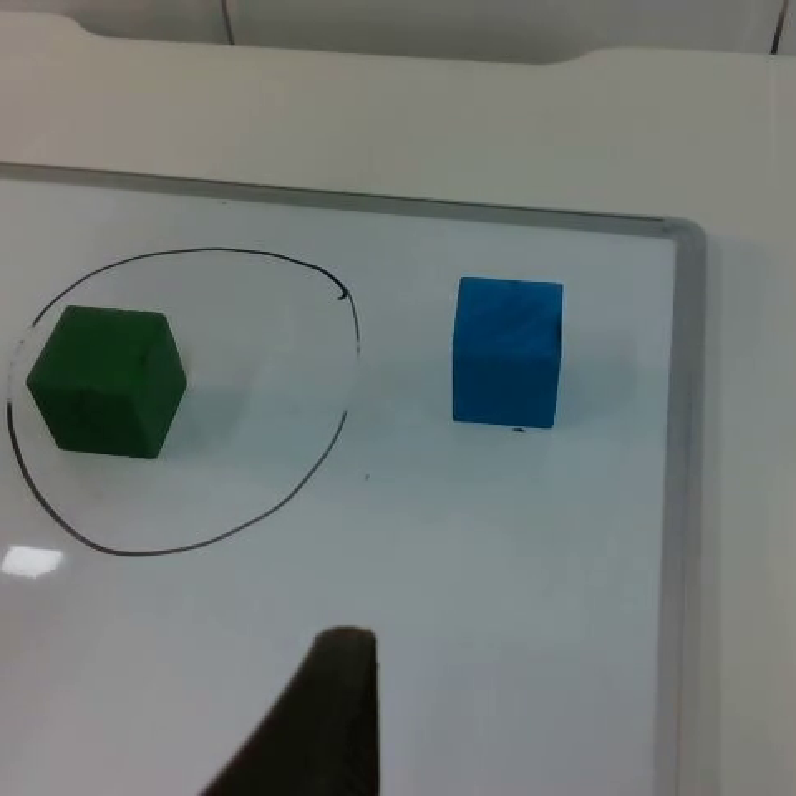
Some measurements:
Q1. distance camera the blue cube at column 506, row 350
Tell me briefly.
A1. Estimated at 44.4 centimetres.

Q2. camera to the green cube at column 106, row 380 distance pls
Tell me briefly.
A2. Estimated at 44.2 centimetres.

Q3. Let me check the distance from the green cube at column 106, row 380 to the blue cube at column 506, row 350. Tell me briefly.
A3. roughly 17.5 centimetres

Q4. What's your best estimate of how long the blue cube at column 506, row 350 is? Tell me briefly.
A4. 6.9 centimetres.

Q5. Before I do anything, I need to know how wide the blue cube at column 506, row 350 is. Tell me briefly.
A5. 4.8 centimetres or so.

